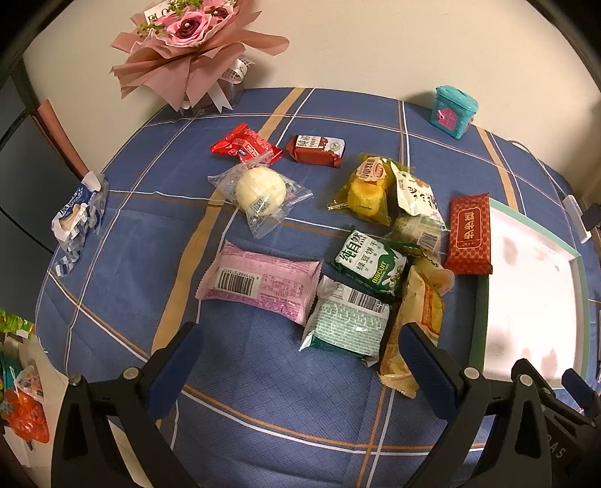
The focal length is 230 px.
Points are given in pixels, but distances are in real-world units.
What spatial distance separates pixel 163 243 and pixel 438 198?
37.2 centimetres

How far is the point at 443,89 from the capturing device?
0.917 feet

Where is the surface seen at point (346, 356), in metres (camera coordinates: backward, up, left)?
(-0.193, -0.090, -0.043)

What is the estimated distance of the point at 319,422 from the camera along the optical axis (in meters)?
0.17

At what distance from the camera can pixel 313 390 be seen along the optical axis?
182mm

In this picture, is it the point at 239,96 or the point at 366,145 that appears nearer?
the point at 366,145

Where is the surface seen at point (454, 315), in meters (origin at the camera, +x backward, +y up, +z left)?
(-0.198, -0.061, -0.163)

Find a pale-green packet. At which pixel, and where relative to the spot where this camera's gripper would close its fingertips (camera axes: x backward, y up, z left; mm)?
(348, 319), offset (-53, -17, -40)

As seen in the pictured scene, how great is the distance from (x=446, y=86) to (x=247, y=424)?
60.1 cm

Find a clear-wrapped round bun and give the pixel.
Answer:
(260, 192)

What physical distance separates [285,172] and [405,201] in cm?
16.2

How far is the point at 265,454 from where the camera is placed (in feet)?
0.51

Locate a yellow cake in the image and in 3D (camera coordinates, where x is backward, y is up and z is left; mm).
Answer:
(366, 192), at (-229, 69, -71)

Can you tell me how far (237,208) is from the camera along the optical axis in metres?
0.28

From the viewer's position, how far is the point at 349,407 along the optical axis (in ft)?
0.56

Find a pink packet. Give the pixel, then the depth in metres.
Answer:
(259, 282), 0.198 metres

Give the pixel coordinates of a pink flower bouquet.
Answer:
(188, 41)

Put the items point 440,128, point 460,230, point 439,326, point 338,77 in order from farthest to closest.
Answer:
1. point 338,77
2. point 440,128
3. point 460,230
4. point 439,326

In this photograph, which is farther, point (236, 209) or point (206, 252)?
point (236, 209)

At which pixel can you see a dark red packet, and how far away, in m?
(470,235), 0.210 m

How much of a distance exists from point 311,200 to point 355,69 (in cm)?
36.8

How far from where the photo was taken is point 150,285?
0.24m

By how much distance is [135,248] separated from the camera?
26.6cm
